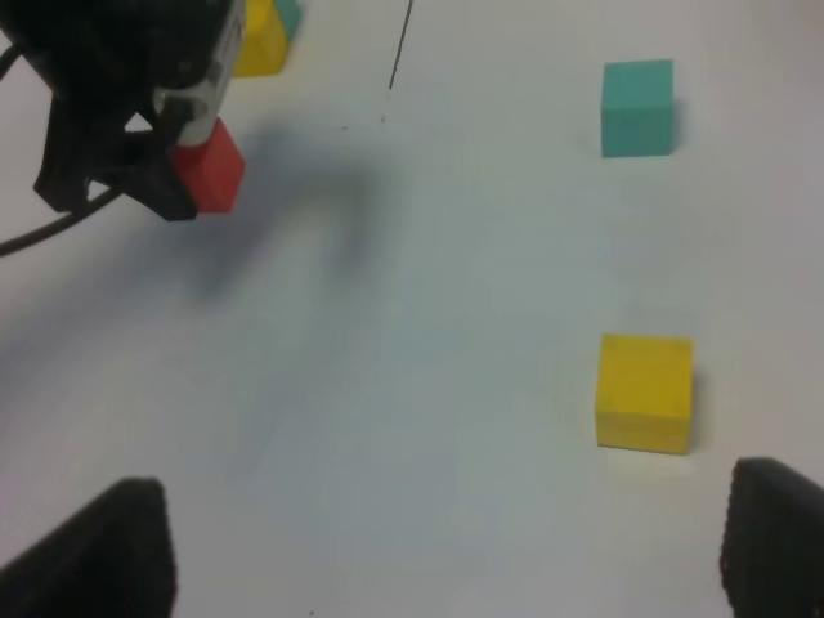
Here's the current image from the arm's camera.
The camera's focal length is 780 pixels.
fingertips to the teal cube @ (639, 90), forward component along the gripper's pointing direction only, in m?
0.365

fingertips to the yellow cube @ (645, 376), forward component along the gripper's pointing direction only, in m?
0.213

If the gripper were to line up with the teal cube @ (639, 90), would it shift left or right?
right

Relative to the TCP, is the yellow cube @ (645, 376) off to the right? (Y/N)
Y

